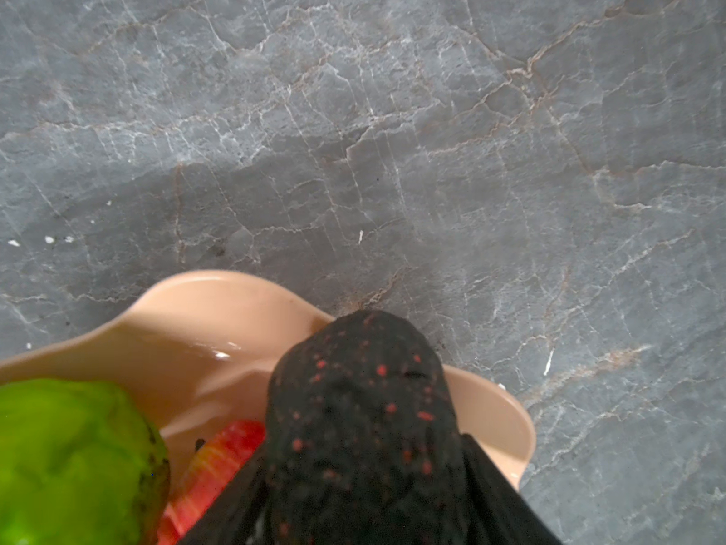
checking depth order, the spot at pixel (286,180) or the spot at pixel (112,406) nearer the camera? Answer in a sentence.
Answer: Between the spot at pixel (286,180) and the spot at pixel (112,406), the lens is nearest to the spot at pixel (112,406).
checking depth order, the spot at pixel (17,400) or the spot at pixel (203,263) nearer the camera? Answer in a sentence.
Answer: Between the spot at pixel (17,400) and the spot at pixel (203,263), the lens is nearest to the spot at pixel (17,400).
What's the camera depth reading for the spot at pixel (531,125)? Answer in a sentence.
Answer: The depth of the spot at pixel (531,125) is 6.4 inches.
Along the viewing direction, how far away is the spot at pixel (653,152)? Answer in a sentence.
Answer: The camera depth at the spot at pixel (653,152) is 6.8 inches.
Depth of the spot at pixel (346,170) from the viewer? Answer in a sentence.
Answer: The spot at pixel (346,170) sits 6.0 inches from the camera.
